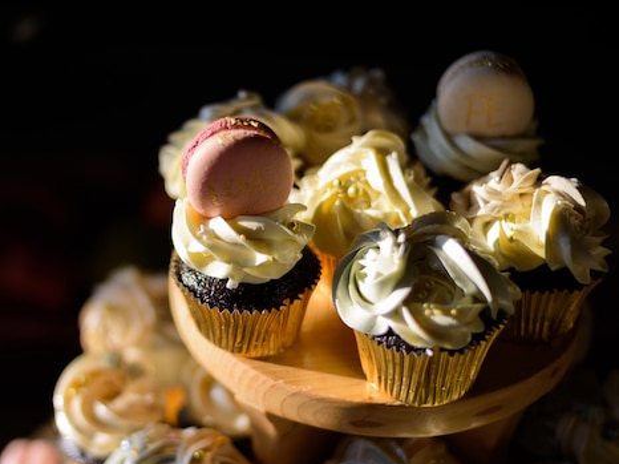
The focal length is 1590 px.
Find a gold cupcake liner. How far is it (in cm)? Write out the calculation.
Position in the image: (423, 370)
Endpoints: (363, 370), (480, 370)
Size in pixels = 480 - 363 = 117 px
Real size ≈ 4.9 cm
Distance = focal length * real size / size in pixels = 1590 * 4.9 / 117 = 66.6 cm
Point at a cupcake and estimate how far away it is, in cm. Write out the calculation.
Position in the image: (241, 239)
Endpoints: (227, 117), (257, 356)
Size in pixels = sqrt((257 - 227)^2 + (356 - 117)^2) = 241 px
Real size ≈ 10.2 cm
Distance = focal length * real size / size in pixels = 1590 * 10.2 / 241 = 67.3 cm
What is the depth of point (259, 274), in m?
0.673
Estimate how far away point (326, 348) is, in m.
0.712
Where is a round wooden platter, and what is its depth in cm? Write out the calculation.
Position in the image: (352, 399)
Endpoints: (197, 359), (547, 391)
Size in pixels = sqrt((547 - 197)^2 + (391 - 359)^2) = 351 px
Real size ≈ 15.3 cm
Distance = focal length * real size / size in pixels = 1590 * 15.3 / 351 = 69.3 cm
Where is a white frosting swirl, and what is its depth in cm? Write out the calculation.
Position in the image: (421, 283)
Endpoints: (335, 277), (520, 291)
Size in pixels = sqrt((520 - 335)^2 + (291 - 277)^2) = 186 px
Real size ≈ 7.5 cm
Distance = focal length * real size / size in pixels = 1590 * 7.5 / 186 = 64.1 cm
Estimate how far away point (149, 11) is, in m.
1.093
